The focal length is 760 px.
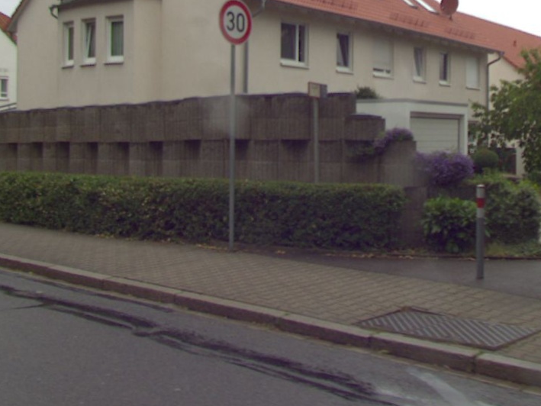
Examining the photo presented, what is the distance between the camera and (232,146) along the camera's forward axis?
11.3 metres

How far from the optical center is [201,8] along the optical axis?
2133 cm

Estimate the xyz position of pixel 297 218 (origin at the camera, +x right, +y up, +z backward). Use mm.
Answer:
(351, -182, -9716)

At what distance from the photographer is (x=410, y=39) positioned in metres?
28.0

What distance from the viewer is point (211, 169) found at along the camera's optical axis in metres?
11.4

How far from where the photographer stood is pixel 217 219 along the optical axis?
10.5m

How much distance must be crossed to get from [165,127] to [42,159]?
13.0 ft

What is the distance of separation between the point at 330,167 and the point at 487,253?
7.57 feet

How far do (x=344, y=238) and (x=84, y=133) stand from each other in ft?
21.3

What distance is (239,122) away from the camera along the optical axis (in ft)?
35.9

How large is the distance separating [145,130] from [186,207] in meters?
2.36

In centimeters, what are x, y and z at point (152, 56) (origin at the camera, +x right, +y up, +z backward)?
(-347, 420, -2233)

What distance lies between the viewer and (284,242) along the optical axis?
32.0 feet

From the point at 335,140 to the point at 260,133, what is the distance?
3.94 feet

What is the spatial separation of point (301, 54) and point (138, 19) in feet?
17.8

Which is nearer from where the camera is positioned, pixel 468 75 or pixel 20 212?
pixel 20 212

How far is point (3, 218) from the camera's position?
45.5 ft

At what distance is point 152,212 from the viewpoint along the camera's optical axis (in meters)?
11.1

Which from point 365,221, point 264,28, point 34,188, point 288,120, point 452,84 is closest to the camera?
point 365,221

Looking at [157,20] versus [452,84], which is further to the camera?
[452,84]

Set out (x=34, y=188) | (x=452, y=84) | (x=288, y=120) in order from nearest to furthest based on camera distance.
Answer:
(x=288, y=120), (x=34, y=188), (x=452, y=84)

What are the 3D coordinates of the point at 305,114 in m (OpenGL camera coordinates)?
(0.48, 1.19, -10.39)
